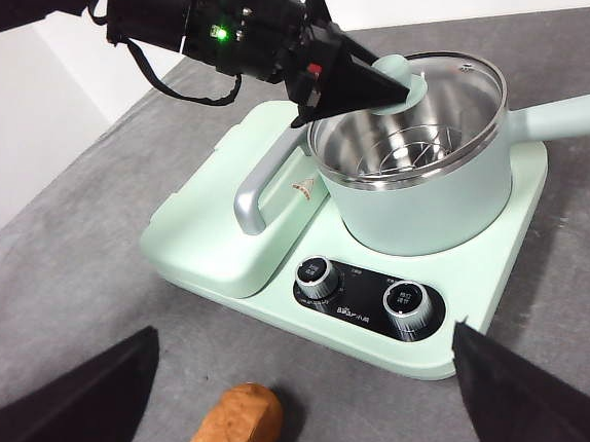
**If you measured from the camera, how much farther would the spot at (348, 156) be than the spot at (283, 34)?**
107 mm

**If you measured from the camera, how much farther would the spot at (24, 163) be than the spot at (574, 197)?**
957 mm

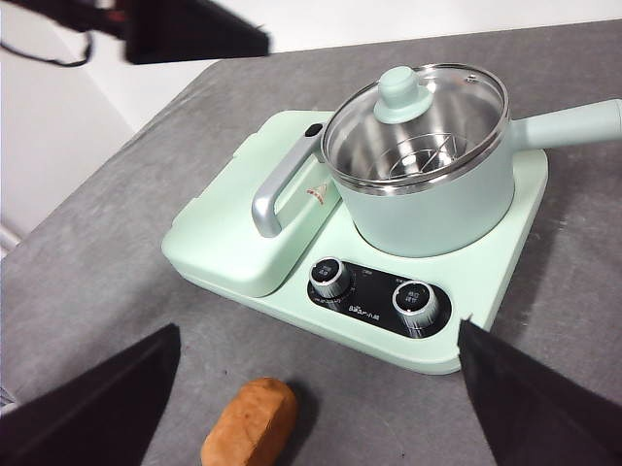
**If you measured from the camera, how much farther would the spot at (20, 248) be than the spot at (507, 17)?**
134 mm

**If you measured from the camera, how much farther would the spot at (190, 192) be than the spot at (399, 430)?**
367 mm

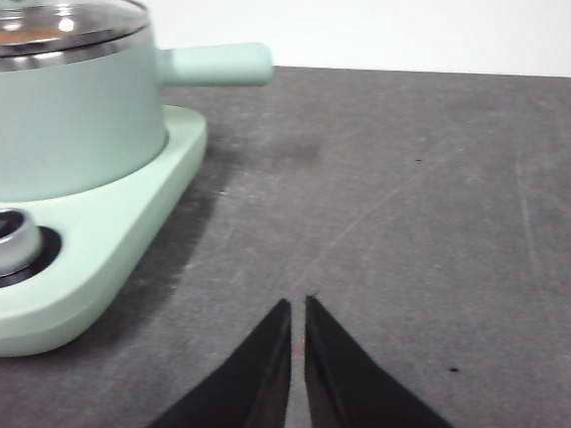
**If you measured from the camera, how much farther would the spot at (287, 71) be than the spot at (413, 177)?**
263 mm

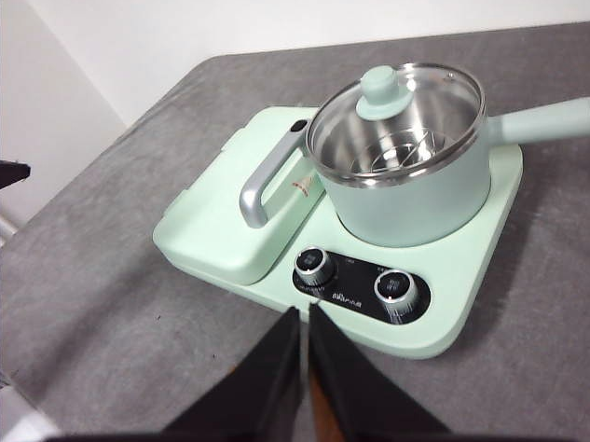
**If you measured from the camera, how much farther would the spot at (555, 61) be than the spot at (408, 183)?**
234 mm

